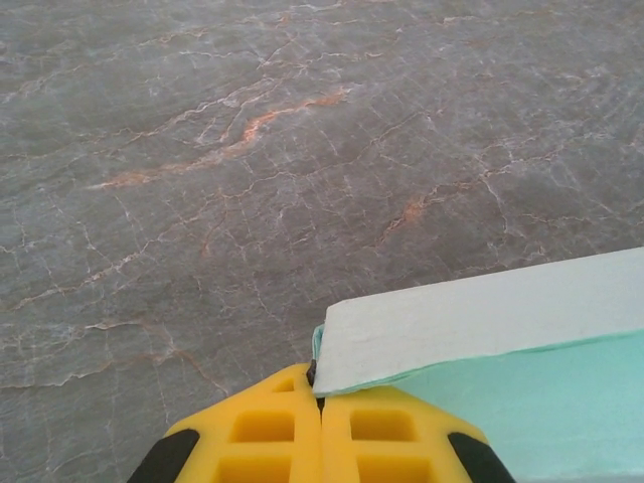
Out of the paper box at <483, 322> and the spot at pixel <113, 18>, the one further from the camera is the spot at pixel <113, 18>.
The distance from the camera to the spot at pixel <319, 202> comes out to 23.5 cm.
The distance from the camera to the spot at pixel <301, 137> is 25.5 cm.
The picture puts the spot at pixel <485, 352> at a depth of 8.6 cm.
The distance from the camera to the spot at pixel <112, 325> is 18.4 cm.
